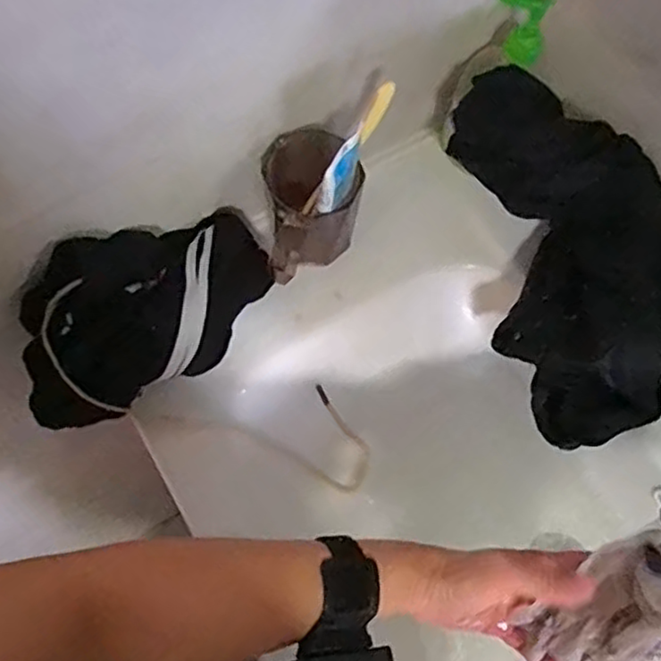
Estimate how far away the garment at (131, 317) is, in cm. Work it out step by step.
Opposite edges: (22, 327), (275, 279)
Physical size ≈ 20.6 cm
Size in pixels = √((275 - 22)² + (327 - 279)²) = 258 px
Focal length ≈ 670 px
Distance from the camera = focal length × physical size / size in pixels = 670 × 20.6 / 258 = 53.5 cm
